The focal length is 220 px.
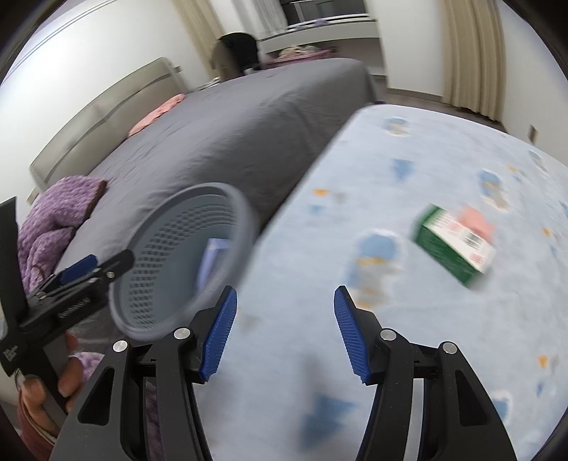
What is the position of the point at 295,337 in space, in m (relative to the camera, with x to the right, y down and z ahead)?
(0.009, 0.082, 0.175)

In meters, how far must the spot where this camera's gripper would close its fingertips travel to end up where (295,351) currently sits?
0.068

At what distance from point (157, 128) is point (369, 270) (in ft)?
4.449

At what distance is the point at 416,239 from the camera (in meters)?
0.187

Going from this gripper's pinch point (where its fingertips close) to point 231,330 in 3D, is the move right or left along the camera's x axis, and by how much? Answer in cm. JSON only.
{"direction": "left", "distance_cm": 5.2}

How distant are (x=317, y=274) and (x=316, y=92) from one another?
2.321 feet

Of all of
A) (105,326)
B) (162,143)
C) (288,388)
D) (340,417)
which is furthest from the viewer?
(162,143)

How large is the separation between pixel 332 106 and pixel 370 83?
41.3cm

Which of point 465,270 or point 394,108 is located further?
point 394,108

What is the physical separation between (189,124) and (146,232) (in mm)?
523

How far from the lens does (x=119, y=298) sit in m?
0.263

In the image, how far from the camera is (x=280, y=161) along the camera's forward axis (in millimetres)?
612

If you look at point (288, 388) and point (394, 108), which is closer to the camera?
point (288, 388)

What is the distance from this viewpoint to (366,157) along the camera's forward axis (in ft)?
0.955

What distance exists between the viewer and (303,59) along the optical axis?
1.597 metres

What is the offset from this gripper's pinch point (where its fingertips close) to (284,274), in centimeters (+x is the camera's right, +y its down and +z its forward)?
(-0.2, -0.4, 8.7)

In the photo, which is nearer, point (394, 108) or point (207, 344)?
point (207, 344)

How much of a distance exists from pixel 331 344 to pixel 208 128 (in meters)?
0.603

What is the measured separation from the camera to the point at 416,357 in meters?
0.065

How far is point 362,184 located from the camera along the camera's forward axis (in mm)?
260

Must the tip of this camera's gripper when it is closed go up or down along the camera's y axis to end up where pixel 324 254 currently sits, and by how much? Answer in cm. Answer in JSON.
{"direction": "up", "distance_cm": 2.4}

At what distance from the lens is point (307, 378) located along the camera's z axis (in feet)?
0.495

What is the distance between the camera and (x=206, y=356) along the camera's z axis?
0.227ft

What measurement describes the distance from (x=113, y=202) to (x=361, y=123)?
641 millimetres

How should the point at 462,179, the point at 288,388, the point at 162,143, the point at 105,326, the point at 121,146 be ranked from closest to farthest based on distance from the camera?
1. the point at 288,388
2. the point at 462,179
3. the point at 105,326
4. the point at 162,143
5. the point at 121,146

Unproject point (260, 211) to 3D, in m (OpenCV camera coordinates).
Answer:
(-0.072, -0.087, 0.618)

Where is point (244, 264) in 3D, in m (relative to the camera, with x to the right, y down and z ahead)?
(-0.043, 0.024, 0.230)
